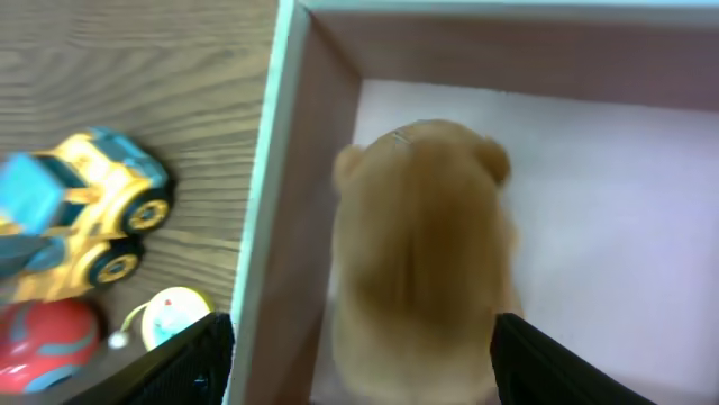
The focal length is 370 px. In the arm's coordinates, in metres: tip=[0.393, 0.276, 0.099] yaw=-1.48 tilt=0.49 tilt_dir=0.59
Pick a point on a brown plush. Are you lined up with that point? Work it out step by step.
Brown plush: pixel (425, 234)
Where the gripper would land: (376, 305)
Offset right in the picture ≈ 0.015 m
Offset up in the picture ≈ 0.025 m
Picture right, in the arm's axes = (cos(yaw), sin(yaw)) = (cos(-1.48), sin(-1.48)) = (0.091, -0.996)
Picture up, in the arm's axes = (-sin(yaw), cos(yaw)) = (0.996, 0.091)
Move = offset right * picture right + offset up * picture up = 0.015 * (0.091, -0.996) + 0.025 * (0.996, 0.091) = (0.026, -0.013) m
Goal = tip + move = (0.393, 0.276) + (0.026, -0.013) = (0.419, 0.263) m
Length of the move = sqrt(0.026^2 + (-0.013)^2) = 0.029 m
Lined up (within 0.02 m)? 0.029 >= 0.02, so no
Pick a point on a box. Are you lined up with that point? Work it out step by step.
Box: pixel (582, 82)
Where the gripper would land: (376, 305)
Offset right in the picture ≈ 0.078 m
Offset up in the picture ≈ 0.086 m
Picture right, in the arm's axes = (cos(yaw), sin(yaw)) = (cos(-1.48), sin(-1.48)) = (0.091, -0.996)
Picture up, in the arm's axes = (-sin(yaw), cos(yaw)) = (0.996, 0.091)
Move = offset right * picture right + offset up * picture up = 0.078 * (0.091, -0.996) + 0.086 * (0.996, 0.091) = (0.093, -0.070) m
Goal = tip + move = (0.393, 0.276) + (0.093, -0.070) = (0.486, 0.206) m
Length of the move = sqrt(0.093^2 + (-0.070)^2) = 0.116 m
Lined up (within 0.02 m)? 0.116 >= 0.02, so no
